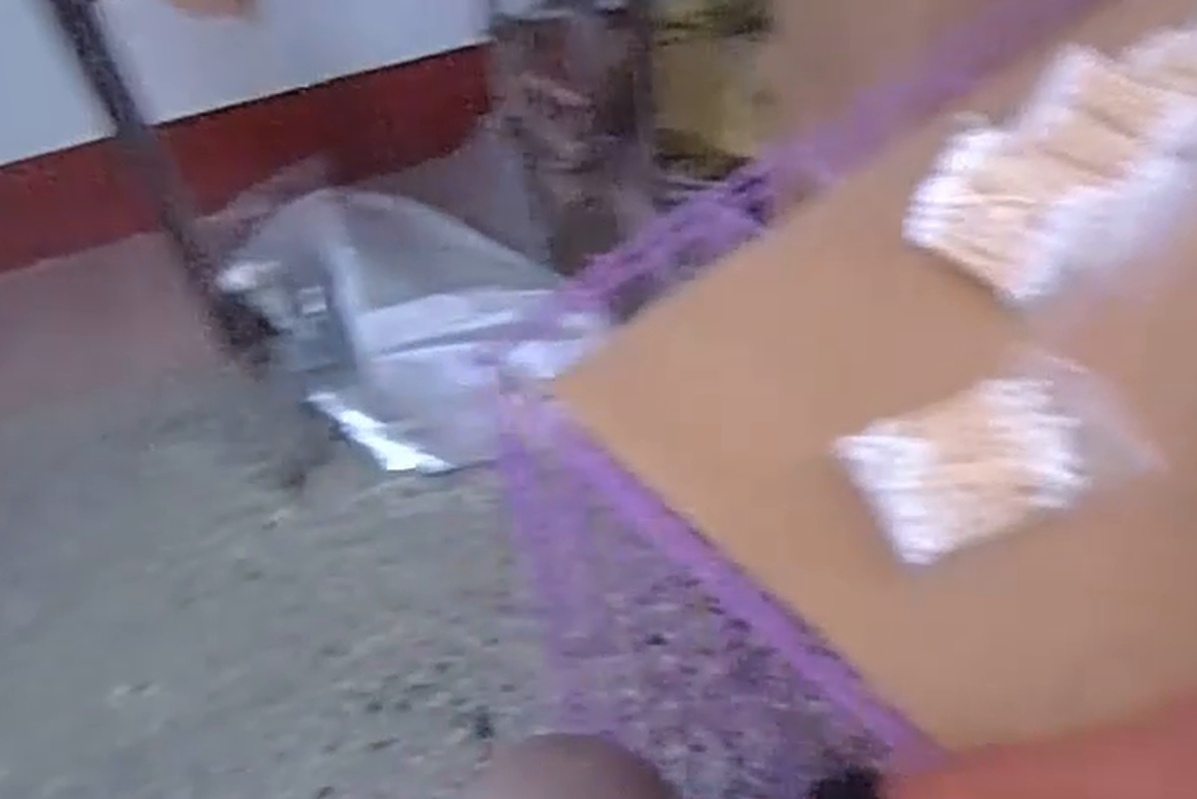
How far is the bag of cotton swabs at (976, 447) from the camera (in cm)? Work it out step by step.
Endpoints: (869, 512), (1123, 405)
Real size ≈ 11.2 cm
Size in the image = √((1123 - 869)² + (512 - 405)²) = 276 px
Focal length ≈ 1060 px
Depth = focal length · real size / size in the image = 1060 · 11.2 / 276 = 43.0 cm
